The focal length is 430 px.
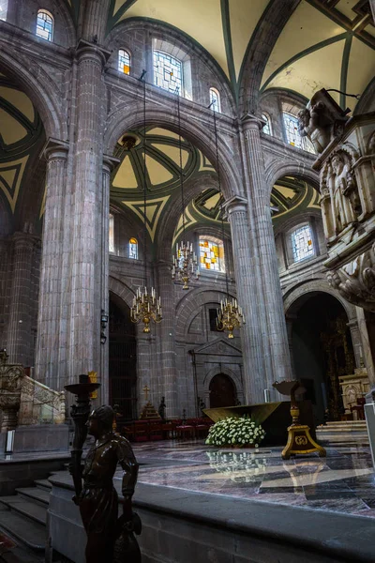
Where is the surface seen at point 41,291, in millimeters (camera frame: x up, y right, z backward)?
(-229, -3390, -10000)

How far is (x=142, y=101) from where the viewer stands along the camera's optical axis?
1373cm

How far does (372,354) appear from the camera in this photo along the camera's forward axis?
455cm

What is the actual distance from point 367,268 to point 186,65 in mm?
14693

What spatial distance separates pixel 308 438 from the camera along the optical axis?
5.60 meters

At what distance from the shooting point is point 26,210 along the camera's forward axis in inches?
636

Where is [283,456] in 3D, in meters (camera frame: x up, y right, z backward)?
(-2.19, 1.20, -5.39)

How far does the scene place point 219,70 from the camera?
1645cm

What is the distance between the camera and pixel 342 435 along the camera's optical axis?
9.77 meters

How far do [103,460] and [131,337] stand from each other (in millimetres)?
16800

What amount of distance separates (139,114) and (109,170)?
2.83 meters

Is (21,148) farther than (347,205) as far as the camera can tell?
Yes

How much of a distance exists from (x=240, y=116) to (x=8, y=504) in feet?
48.1

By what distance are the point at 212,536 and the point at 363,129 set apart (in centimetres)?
383

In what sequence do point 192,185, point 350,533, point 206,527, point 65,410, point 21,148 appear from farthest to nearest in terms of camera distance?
point 192,185, point 21,148, point 65,410, point 206,527, point 350,533

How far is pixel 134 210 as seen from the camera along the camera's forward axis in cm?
2020

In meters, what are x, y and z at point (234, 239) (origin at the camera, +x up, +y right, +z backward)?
(1.41, 1.60, -14.55)

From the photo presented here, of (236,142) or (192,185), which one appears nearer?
(236,142)

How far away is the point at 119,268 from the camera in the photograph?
768 inches

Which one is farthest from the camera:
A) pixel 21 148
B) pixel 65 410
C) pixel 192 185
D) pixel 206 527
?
pixel 192 185

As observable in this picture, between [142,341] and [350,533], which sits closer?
[350,533]

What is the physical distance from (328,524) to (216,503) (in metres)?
0.87

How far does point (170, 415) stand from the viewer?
58.1 feet
